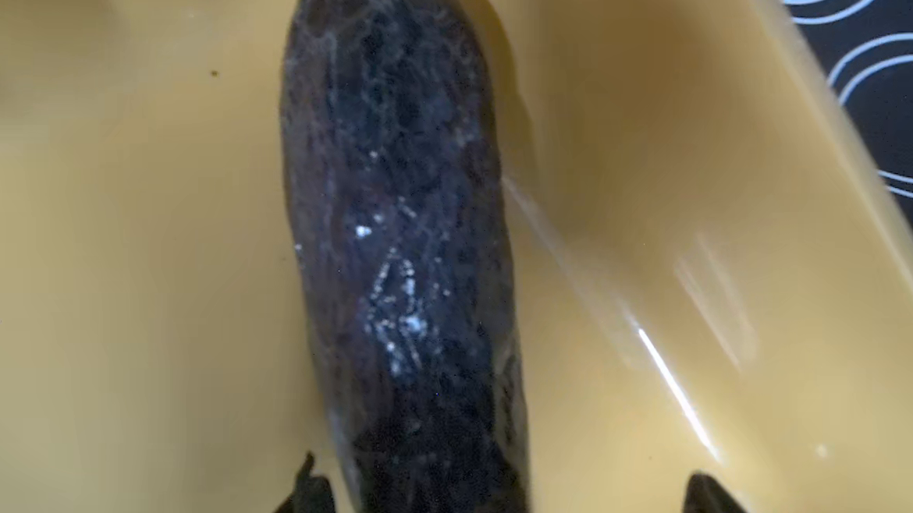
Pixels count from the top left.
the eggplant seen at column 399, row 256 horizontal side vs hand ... Left.
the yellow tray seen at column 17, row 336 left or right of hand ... Left.
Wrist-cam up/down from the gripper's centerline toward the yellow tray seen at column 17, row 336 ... Up.
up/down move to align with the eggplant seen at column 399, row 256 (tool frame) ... 4 centimeters up.
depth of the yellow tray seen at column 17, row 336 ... 9 centimeters.
